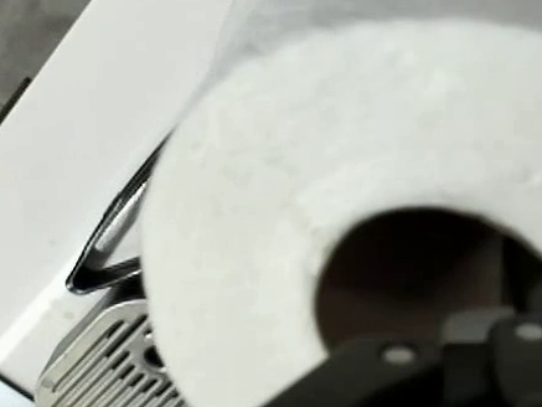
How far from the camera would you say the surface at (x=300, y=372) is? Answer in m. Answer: 0.161
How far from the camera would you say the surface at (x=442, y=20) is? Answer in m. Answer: 0.131
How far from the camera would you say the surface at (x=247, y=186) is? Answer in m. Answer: 0.146
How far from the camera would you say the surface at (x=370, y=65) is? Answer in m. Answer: 0.135
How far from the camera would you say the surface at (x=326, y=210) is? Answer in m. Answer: 0.146
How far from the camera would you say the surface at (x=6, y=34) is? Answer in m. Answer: 1.618
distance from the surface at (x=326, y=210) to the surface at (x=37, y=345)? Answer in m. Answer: 0.712
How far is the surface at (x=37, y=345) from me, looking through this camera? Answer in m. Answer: 0.817
